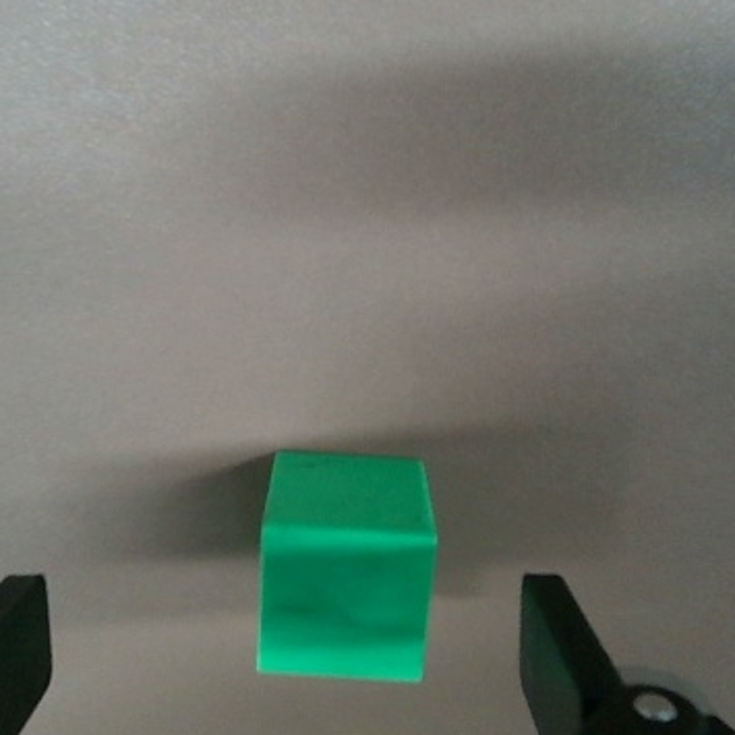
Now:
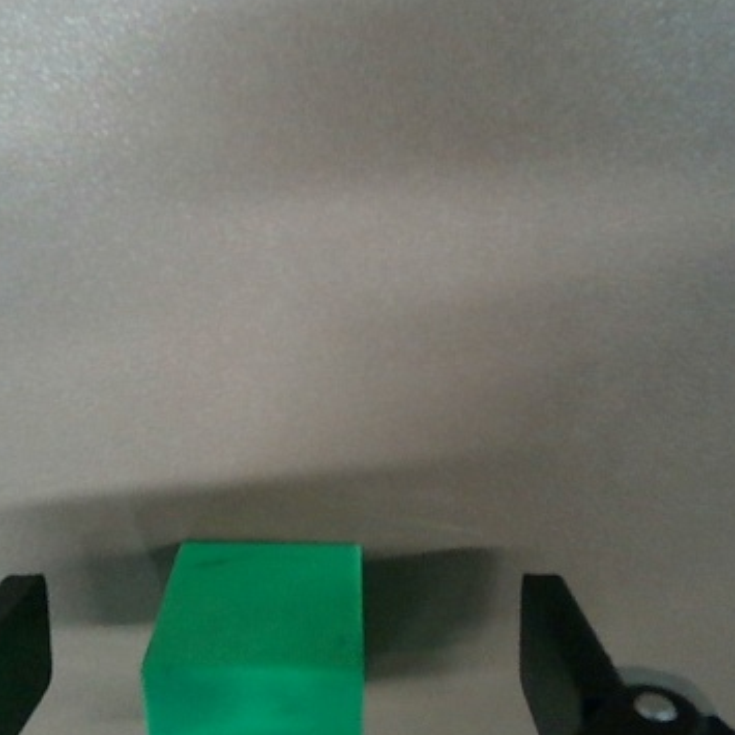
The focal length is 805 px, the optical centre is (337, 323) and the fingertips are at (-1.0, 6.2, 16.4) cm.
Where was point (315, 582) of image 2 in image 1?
[390, 483]
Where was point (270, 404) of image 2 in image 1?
[333, 377]
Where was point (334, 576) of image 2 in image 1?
[405, 480]
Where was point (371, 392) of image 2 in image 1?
[429, 368]
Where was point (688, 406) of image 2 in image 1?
[718, 390]
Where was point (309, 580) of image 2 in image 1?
[384, 482]
